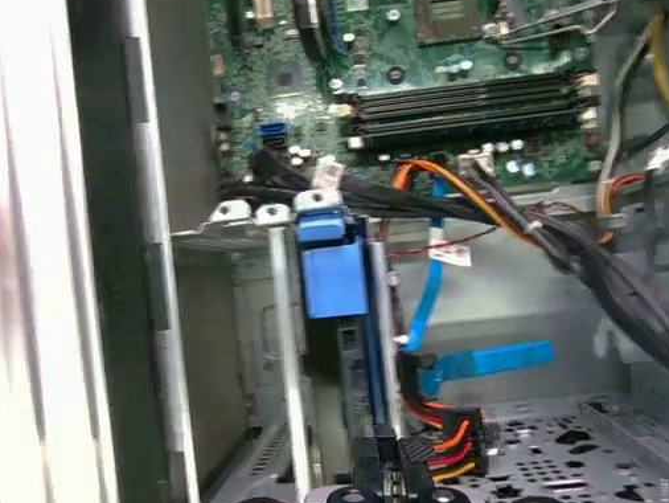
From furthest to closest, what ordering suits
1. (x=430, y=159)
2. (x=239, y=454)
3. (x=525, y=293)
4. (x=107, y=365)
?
(x=525, y=293), (x=430, y=159), (x=239, y=454), (x=107, y=365)

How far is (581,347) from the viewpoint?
0.34 m

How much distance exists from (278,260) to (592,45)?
26.8cm

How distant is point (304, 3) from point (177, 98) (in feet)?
0.27

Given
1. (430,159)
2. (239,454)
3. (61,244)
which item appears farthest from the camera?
(61,244)

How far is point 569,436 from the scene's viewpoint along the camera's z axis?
0.29 m

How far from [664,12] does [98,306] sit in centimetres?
35.1

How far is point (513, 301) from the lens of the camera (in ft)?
1.13

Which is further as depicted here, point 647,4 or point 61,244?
point 61,244

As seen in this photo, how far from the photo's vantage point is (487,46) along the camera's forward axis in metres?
0.33

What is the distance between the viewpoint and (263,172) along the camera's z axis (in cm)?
29.6

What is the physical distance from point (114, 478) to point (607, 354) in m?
0.25

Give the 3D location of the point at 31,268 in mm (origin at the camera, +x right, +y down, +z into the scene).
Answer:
(-214, 12, 376)

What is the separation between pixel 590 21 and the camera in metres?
0.32

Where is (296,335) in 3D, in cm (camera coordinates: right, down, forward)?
(-1.4, 3.3, 20.4)

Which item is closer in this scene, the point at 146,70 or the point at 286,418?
the point at 146,70

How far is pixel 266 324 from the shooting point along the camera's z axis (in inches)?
13.96

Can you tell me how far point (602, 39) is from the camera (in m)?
0.34

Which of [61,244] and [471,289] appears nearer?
[471,289]

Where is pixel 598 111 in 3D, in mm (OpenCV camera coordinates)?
(168, -89, 327)

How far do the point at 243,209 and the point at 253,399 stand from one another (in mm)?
190

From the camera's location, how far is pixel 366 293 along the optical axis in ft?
0.66

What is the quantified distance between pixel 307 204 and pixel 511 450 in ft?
0.62
